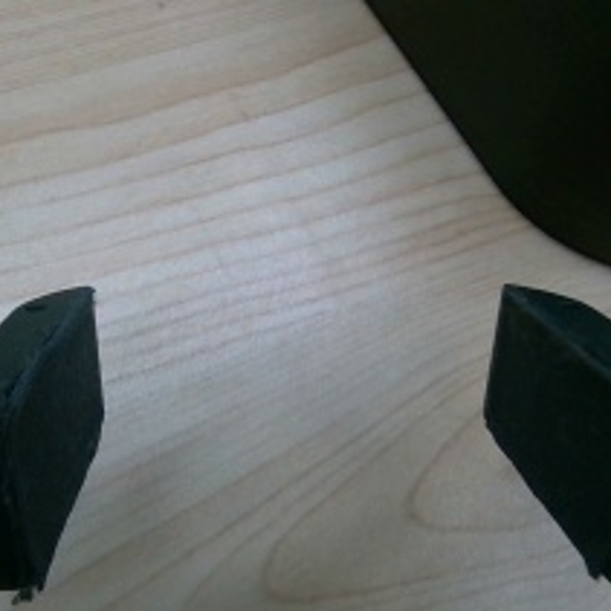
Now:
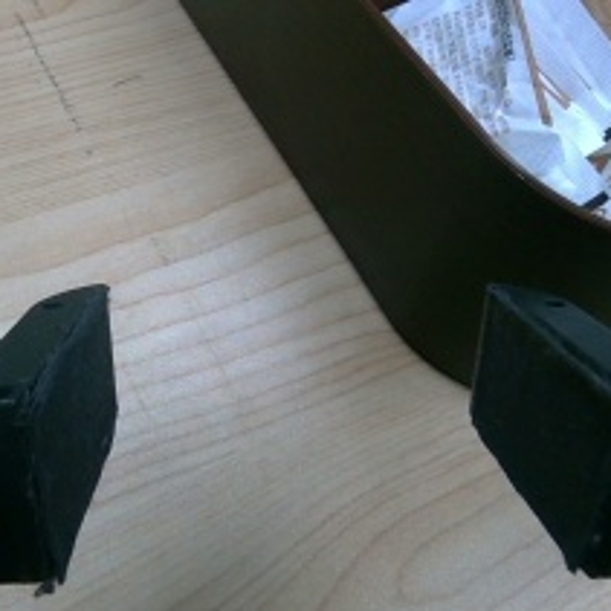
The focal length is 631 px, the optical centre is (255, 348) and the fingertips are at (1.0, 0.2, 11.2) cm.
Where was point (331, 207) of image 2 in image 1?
[428, 65]
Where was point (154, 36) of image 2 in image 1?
out of view
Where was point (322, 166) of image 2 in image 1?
[418, 23]
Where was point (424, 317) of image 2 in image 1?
[535, 180]
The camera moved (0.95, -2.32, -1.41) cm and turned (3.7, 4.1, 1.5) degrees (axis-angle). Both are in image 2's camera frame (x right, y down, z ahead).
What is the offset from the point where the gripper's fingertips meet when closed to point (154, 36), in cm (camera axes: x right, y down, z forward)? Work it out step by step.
In image 1: out of view, so can't triangulate
Depth by eye ≈ 22.1 cm
Right of the camera = (x - centre x) * depth / focal length = (154 - 255) * 22.1 / 631 = -3.5 cm
Down from the camera = (y - centre y) * depth / focal length = (36 - 348) * 22.1 / 631 = -10.9 cm
From the fingertips = (right, down, depth) - fingertips = (-3.5, -10.9, 22.1) - (1.0, 0.2, 11.2) = (-4.5, -11.1, 10.9) cm
Between the fingers? no
